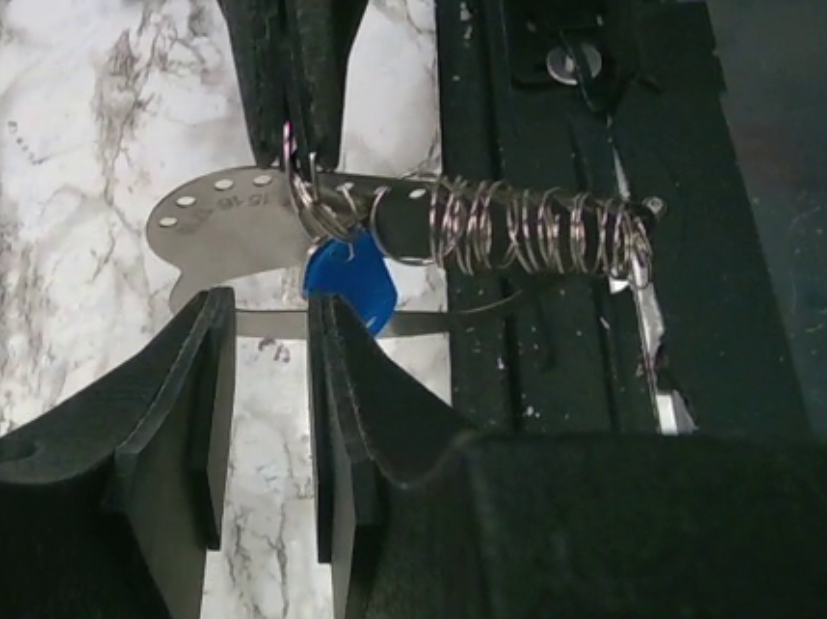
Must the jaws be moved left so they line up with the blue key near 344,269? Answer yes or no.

no

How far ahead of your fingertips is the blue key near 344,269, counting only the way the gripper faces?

1.9cm

